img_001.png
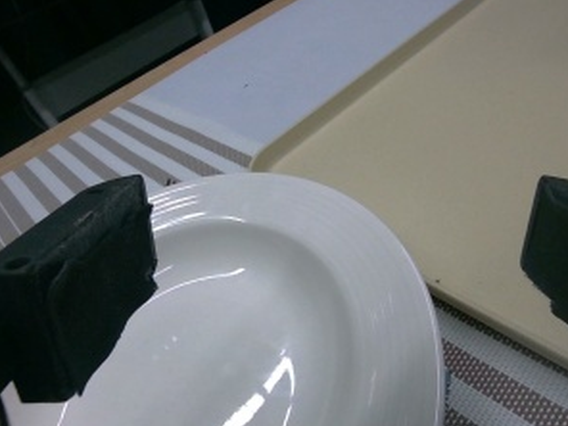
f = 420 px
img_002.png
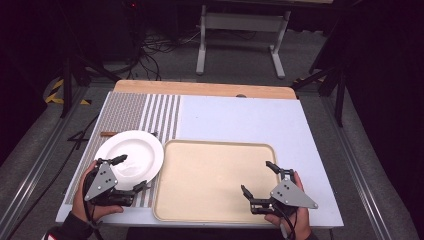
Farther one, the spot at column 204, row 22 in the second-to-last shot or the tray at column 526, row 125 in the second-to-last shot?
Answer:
spot at column 204, row 22 in the second-to-last shot
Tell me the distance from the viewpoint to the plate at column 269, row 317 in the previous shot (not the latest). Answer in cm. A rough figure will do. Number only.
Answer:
19
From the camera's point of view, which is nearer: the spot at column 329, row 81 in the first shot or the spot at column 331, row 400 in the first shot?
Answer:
spot at column 331, row 400 in the first shot
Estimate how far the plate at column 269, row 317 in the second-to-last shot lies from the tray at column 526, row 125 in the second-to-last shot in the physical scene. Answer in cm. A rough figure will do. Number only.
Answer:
19
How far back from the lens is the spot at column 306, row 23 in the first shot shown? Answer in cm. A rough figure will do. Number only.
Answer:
47
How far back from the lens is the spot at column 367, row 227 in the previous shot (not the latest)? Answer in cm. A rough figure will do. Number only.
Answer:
18
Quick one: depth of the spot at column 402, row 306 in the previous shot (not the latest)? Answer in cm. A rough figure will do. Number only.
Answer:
15
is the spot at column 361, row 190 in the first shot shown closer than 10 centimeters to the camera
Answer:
No.
